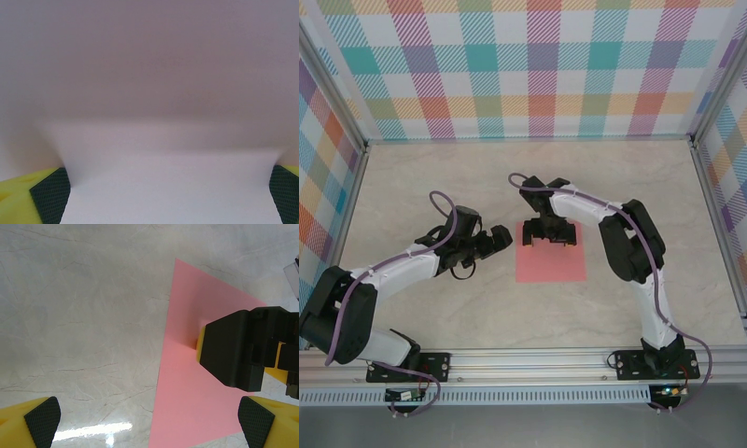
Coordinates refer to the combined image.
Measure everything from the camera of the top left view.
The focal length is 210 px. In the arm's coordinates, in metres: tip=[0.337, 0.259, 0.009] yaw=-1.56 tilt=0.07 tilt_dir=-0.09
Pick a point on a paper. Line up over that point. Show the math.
Paper: at (168, 77)
Where the gripper would land: (169, 176)
Offset right in the picture ≈ 0.000 m
Offset up in the picture ≈ 0.047 m
Picture right, in the arm's axes = (cos(yaw), sin(yaw)) = (cos(-1.56), sin(-1.56)) = (0.011, -1.000)
Picture up, in the arm's axes = (-sin(yaw), cos(yaw)) = (1.000, 0.011)
Move = offset right · picture right + offset up · picture up = 0.000 · (0.011, -1.000) + 0.047 · (1.000, 0.011) = (0.047, 0.001) m
Target = tip + move = (0.337, 0.259) + (0.047, 0.001) = (0.384, 0.260) m
Length of the move = √(0.047² + 0.001²) = 0.047 m
Lined up before moving (within 0.02 m)? 0.047 ≥ 0.02, so no
